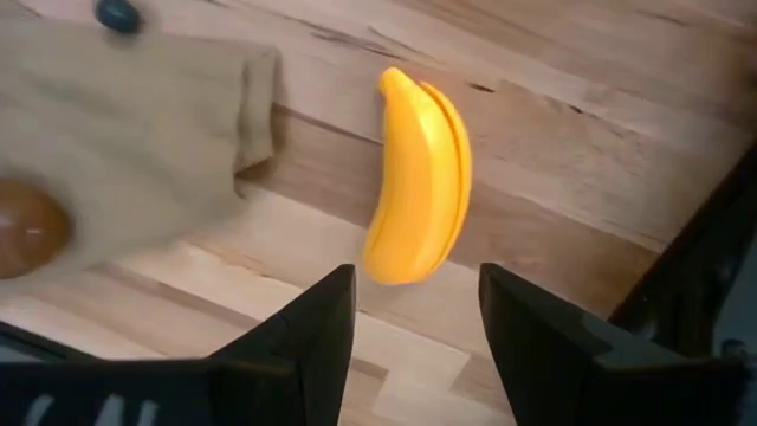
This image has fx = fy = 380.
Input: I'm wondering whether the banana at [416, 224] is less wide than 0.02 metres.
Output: no
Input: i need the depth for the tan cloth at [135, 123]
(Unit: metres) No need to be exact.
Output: About 0.17 metres from the camera.
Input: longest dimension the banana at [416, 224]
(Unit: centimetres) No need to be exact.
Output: About 8 centimetres, I think.
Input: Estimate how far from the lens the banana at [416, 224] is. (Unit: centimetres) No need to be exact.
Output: 15 centimetres from the camera.
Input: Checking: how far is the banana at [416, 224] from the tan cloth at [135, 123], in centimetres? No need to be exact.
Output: The distance is about 14 centimetres.
